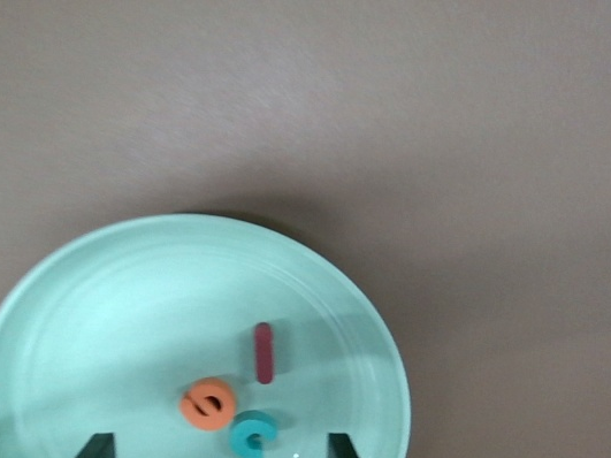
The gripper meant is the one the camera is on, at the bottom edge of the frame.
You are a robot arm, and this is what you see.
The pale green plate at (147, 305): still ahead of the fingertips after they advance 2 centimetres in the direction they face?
yes
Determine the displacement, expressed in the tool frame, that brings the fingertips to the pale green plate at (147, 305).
left by 3.7 centimetres, up by 4.7 centimetres, forward by 4.5 centimetres
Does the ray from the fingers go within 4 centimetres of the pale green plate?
no
